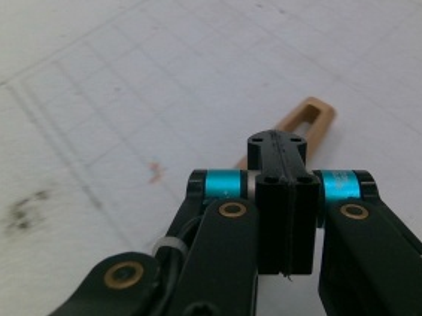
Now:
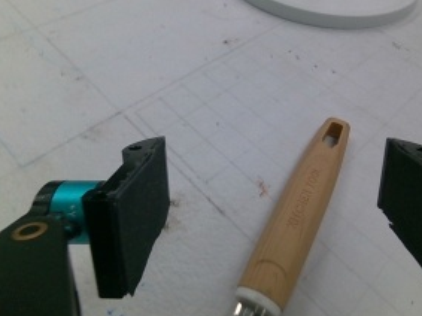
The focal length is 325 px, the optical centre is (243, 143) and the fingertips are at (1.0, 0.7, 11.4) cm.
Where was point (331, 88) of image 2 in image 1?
[274, 33]
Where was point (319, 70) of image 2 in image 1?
[263, 11]
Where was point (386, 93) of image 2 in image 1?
[349, 34]
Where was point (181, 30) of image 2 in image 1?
out of view
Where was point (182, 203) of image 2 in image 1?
[52, 194]
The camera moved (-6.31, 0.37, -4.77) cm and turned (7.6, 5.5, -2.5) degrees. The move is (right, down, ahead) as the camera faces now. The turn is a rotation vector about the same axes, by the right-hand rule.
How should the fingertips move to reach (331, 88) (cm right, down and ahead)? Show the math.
Same point in image 1: (274, 33)
Lens distortion: small
With the camera's turn undone = (274, 33) rotated by (-7.6, -5.5, 2.5) degrees = (246, 80)
Shift in x = 246 - 331 = -85 px
Pixels from centre = 246 - 243 = 3 px
Depth = (focal length · move right - pixels from centre · move ahead) / shift = (325 · (-6.31) - 3 · (-4.77)) / (-85) = (-2050.75 - (-14.31)) / (-85) = -2036.44 / (-85) = 24.0 cm
Right of the camera = (x - centre x) · depth / focal length = (331 - 243) · 24.0 / 325 = 6.5 cm
Down from the camera = (y - centre y) · depth / focal length = (88 - 143) · 24.0 / 325 = -4.1 cm
From the fingertips = (right, down, depth) - fingertips = (6.5, -4.1, 24.0) - (1.0, 0.7, 11.4) = (5.5, -4.8, 12.6) cm
Between the fingers? no
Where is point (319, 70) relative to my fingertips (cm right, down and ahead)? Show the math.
Same point in image 1: (263, 11)
Lens distortion: small
With the camera's turn undone = (263, 11) rotated by (-7.6, -5.5, 2.5) degrees = (236, 59)
Shift in x = 236 - 319 = -83 px
Pixels from centre = 236 - 243 = -7 px
Depth = (focal length · move right - pixels from centre · move ahead) / shift = (325 · (-6.31) - (-7) · (-4.77)) / (-83) = (-2050.75 - 33.39) / (-83) = -2084.14 / (-83) = 25.1 cm
Right of the camera = (x - centre x) · depth / focal length = (319 - 243) · 25.1 / 325 = 5.9 cm
Down from the camera = (y - centre y) · depth / focal length = (70 - 143) · 25.1 / 325 = -5.6 cm
From the fingertips = (right, down, depth) - fingertips = (5.9, -5.6, 25.1) - (1.0, 0.7, 11.4) = (4.9, -6.3, 13.7) cm
Between the fingers? no
